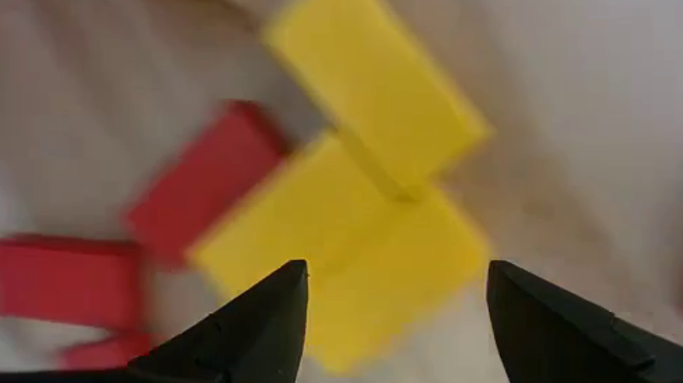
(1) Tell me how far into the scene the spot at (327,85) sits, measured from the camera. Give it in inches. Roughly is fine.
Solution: 5 inches
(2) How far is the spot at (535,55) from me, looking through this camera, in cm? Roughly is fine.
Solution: 14 centimeters
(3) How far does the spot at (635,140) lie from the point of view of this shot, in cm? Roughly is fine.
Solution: 14 centimeters
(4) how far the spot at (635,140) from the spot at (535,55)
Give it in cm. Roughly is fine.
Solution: 4 centimeters
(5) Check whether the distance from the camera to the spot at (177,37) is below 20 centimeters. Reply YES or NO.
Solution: YES
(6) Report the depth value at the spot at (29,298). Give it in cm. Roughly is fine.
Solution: 17 centimeters
